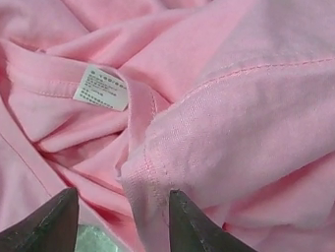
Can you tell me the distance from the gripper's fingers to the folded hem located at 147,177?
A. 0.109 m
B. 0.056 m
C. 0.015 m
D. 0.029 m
C.
